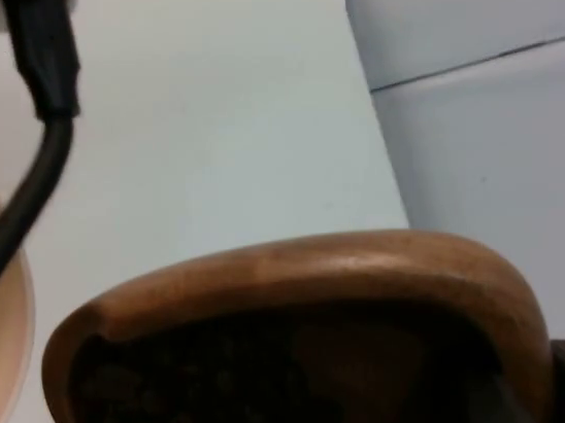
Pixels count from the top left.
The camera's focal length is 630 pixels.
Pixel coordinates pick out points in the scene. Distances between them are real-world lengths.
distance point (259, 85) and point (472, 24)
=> approx. 19.7 cm
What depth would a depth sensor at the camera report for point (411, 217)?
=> approx. 69.5 cm
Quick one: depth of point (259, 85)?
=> approx. 53.6 cm
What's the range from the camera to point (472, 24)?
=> approx. 56.2 cm
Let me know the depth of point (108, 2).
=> approx. 44.2 cm
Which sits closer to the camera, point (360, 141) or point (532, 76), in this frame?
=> point (532, 76)
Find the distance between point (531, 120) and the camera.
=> approx. 55.8 cm
